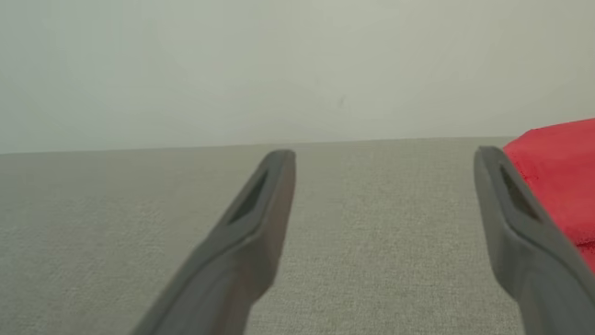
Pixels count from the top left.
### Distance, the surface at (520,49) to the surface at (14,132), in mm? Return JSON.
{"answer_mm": 812}

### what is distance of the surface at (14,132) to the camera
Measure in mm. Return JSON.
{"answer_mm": 850}

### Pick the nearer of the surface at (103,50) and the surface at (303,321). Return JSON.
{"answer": "surface at (303,321)"}

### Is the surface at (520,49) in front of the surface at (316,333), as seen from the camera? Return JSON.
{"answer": false}

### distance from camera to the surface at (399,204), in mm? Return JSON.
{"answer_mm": 357}

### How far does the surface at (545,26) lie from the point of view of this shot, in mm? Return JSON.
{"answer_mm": 527}

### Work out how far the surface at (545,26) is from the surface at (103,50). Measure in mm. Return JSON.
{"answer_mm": 631}

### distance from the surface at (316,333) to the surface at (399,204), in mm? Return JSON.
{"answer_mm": 134}

